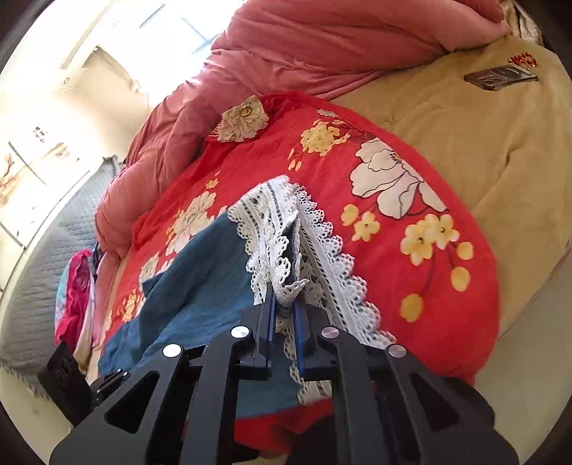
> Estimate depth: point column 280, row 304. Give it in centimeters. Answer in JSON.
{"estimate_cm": 11.4}
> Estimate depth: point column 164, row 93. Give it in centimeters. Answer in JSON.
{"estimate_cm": 212.5}
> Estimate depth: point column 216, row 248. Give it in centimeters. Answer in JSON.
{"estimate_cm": 21.5}
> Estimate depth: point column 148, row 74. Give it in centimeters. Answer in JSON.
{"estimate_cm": 189.8}
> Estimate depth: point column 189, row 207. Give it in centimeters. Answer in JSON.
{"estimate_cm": 49.4}
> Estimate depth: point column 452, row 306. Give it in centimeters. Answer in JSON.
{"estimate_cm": 9.6}
